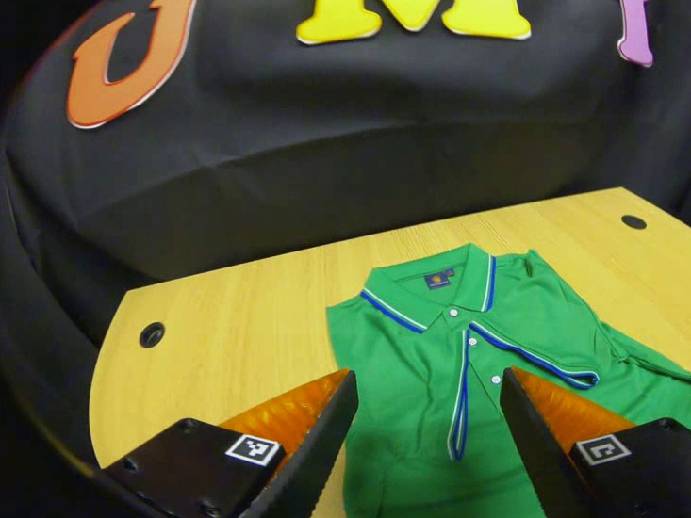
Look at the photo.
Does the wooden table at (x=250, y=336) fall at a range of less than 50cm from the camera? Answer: Yes
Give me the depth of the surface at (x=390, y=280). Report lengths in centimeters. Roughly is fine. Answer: Somewhere near 36cm.
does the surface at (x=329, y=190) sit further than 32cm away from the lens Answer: Yes
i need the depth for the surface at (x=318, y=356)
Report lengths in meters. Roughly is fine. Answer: 0.30m from the camera.
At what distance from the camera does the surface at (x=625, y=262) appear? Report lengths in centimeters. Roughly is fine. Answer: 28cm.
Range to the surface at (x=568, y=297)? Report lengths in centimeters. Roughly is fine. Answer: Looks like 26cm.
